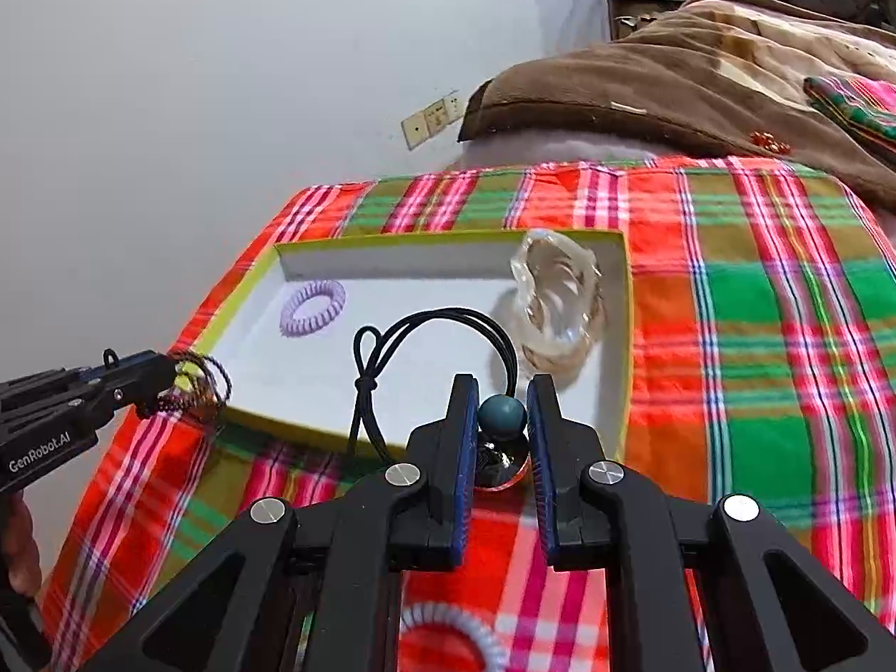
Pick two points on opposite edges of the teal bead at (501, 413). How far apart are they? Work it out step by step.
Real span ≈ 1.2 cm
Opposite edges: (501, 394), (501, 440)
Span in pixels = 440 − 394 = 46 px
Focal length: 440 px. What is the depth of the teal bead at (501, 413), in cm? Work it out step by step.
Distance = focal length × real span / span in pixels = 440 × 1.2 / 46 = 11.5 cm
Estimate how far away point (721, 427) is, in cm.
18.7
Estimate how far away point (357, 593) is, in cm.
4.9
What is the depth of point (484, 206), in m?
0.361
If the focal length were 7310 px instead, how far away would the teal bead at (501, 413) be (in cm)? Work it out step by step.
Distance = focal length × real span / span in pixels = 7310 × 1.2 / 46 = 190.7 cm
